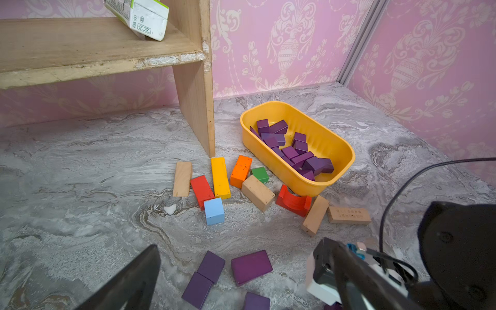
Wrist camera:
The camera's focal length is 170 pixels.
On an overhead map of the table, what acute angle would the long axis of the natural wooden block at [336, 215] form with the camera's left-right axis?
1 degree.
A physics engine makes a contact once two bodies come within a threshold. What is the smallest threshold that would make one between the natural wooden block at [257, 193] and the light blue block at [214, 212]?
1.9 inches.
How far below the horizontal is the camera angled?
46 degrees.
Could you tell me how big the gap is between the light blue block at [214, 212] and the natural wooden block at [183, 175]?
2.1 inches.
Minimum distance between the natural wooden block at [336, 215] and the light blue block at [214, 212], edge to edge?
7.6 inches.
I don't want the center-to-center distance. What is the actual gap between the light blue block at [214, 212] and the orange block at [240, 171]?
1.9 inches.
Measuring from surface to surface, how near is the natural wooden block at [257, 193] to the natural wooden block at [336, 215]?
4.1 inches.
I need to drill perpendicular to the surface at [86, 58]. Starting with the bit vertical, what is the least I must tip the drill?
2 degrees.
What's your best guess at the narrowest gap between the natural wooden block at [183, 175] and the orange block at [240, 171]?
3.0 inches.
